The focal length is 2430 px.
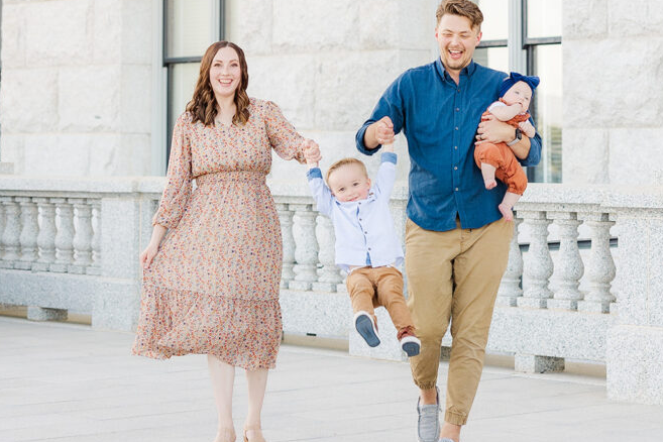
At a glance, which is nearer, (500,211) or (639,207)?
(500,211)

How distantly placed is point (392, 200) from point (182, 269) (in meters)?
5.58

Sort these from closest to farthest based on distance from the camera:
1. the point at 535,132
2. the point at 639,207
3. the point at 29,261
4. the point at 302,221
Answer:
the point at 535,132 → the point at 639,207 → the point at 302,221 → the point at 29,261

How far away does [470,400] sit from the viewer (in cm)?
1076

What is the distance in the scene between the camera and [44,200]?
2063 cm

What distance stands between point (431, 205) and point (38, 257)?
1049 cm

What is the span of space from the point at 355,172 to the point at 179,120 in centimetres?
93

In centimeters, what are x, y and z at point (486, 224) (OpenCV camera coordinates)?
(69, 2, 1086)

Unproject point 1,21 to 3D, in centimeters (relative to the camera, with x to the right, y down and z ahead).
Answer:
(-362, -219, 2671)

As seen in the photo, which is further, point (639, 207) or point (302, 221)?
point (302, 221)

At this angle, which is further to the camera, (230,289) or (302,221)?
(302,221)

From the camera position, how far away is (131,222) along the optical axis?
1923 centimetres

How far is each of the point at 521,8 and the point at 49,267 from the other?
4.53 meters

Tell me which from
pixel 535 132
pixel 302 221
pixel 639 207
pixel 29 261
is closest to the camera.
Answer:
pixel 535 132

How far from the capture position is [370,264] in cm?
1086

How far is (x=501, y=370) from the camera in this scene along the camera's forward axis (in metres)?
15.8

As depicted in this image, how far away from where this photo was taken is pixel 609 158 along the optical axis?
1853cm

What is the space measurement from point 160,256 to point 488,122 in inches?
65.7

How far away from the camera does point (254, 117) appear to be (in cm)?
1127

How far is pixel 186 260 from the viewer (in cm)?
1105

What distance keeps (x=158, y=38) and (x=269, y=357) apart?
13996mm

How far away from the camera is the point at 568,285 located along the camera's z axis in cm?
1527

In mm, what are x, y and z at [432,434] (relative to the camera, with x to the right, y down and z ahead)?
(468, 990, 11303)
